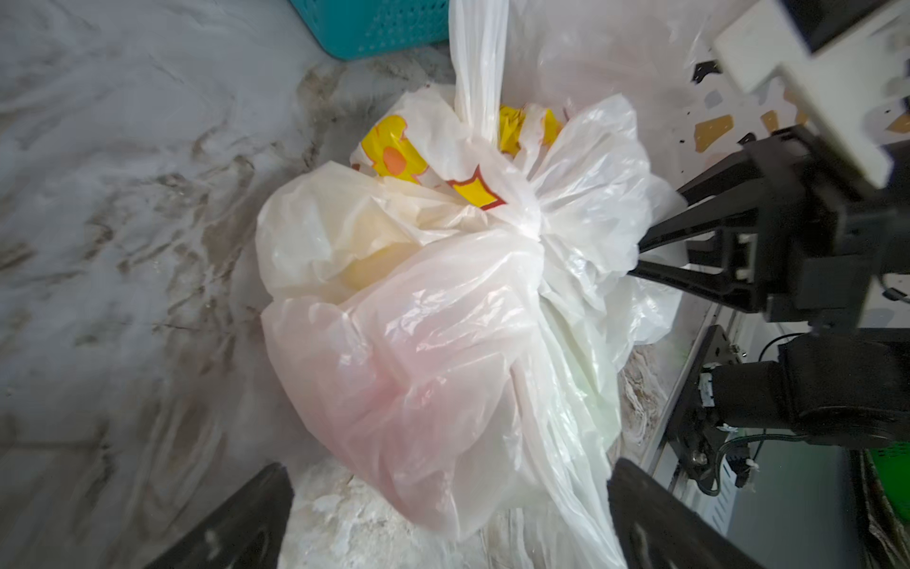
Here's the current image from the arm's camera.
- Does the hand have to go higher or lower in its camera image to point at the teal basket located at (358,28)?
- Up
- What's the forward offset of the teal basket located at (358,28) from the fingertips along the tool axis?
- 19.0 cm
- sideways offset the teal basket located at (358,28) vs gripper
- 5.8 cm left
